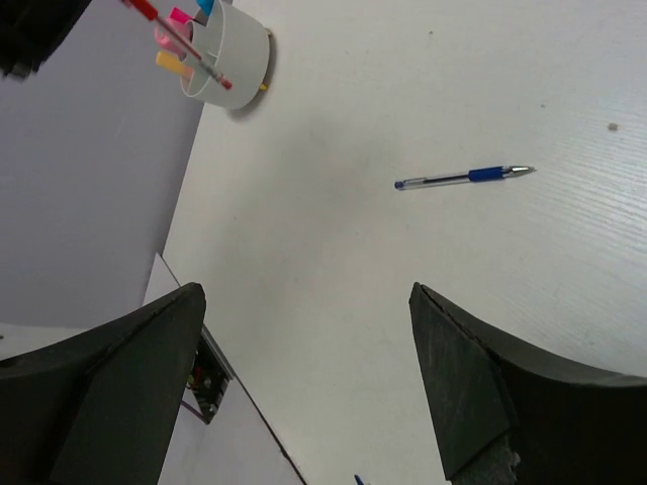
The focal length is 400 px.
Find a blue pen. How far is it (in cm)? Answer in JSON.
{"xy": [465, 179], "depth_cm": 36.5}
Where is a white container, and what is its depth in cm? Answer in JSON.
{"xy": [234, 61], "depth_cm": 56.6}
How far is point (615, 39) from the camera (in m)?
0.288
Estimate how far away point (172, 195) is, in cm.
88.5
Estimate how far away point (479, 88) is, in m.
0.363
